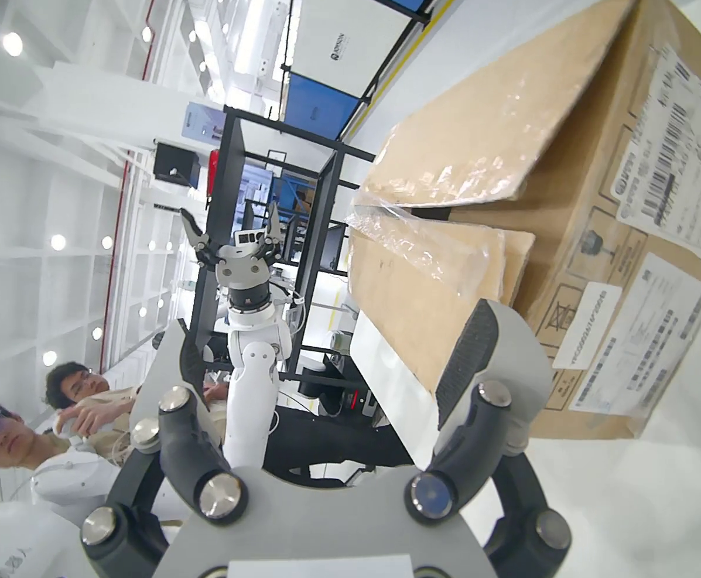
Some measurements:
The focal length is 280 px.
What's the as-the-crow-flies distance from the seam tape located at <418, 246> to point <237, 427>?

17.1 inches

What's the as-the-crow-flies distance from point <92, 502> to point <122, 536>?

22.8 inches

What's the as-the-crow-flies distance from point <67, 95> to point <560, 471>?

191.2 inches

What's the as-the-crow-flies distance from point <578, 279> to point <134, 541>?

7.6 inches

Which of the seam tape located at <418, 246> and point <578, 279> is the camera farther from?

the seam tape located at <418, 246>

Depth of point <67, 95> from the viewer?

111.2 inches

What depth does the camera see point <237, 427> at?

18.4 inches

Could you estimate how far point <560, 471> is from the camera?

10.2 inches

